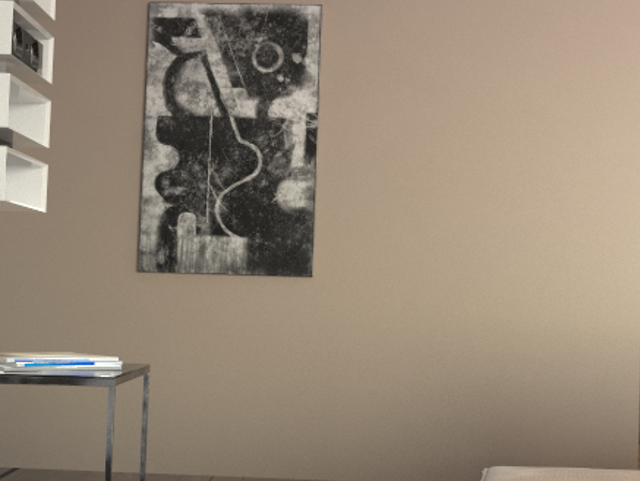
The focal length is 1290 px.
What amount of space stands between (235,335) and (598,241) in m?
1.60

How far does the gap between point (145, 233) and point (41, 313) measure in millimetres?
574

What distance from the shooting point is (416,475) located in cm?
542

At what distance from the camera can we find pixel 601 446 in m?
5.28

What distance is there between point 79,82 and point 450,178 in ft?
5.48

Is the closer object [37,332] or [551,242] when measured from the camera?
[551,242]

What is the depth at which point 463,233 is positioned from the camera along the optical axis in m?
5.43

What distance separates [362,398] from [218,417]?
621mm

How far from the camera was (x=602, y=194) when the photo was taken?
5331mm

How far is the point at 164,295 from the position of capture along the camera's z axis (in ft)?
18.5

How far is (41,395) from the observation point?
572cm

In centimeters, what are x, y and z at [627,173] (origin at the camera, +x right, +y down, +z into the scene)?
(129, -28, 532)

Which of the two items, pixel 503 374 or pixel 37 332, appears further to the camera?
pixel 37 332

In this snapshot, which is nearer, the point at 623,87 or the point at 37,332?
the point at 623,87

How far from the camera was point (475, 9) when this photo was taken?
5.47 metres

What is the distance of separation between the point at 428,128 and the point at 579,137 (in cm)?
64

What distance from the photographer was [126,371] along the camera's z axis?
3470 millimetres

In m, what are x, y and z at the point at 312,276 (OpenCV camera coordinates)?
(-0.03, 0.15, 5.52)

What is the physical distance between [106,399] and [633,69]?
265cm

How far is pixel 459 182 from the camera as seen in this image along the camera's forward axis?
17.9 ft

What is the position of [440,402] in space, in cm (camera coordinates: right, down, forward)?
(51, 68, 541)
